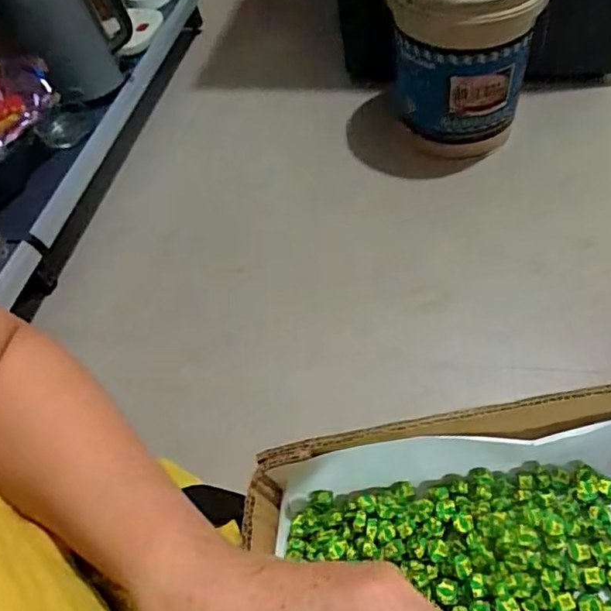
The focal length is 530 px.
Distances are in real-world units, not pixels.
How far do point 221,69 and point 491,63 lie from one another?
29.22 inches

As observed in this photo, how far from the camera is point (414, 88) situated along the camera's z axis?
0.97m

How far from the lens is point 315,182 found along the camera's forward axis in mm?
1111

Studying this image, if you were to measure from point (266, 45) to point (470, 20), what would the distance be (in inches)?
24.80

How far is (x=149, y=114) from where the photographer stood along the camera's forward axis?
1131 millimetres

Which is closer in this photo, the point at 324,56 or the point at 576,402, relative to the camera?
the point at 576,402

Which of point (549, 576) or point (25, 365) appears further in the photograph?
point (25, 365)

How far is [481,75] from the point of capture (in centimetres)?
89.8

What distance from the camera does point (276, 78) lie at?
1345 mm

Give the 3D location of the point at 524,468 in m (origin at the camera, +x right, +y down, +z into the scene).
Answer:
(0.134, 0.099, 0.310)

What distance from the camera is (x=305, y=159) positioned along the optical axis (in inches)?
45.14

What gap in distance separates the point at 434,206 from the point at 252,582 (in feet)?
3.06

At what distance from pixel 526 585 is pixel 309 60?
126.2 cm

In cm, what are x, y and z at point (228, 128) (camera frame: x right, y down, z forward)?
(-15.6, -38.2, 117.8)

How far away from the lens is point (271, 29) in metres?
1.28

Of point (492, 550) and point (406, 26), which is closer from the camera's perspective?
point (492, 550)

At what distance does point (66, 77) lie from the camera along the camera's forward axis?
3.389 ft

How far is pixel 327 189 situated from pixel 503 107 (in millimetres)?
379

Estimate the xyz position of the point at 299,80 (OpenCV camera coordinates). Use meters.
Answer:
(-0.007, -0.561, 1.329)

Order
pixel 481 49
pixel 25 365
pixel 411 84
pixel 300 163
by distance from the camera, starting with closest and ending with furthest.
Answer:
1. pixel 25 365
2. pixel 481 49
3. pixel 411 84
4. pixel 300 163

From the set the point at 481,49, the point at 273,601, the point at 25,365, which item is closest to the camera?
the point at 273,601

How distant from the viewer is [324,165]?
3.681 ft

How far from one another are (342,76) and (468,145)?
425 mm
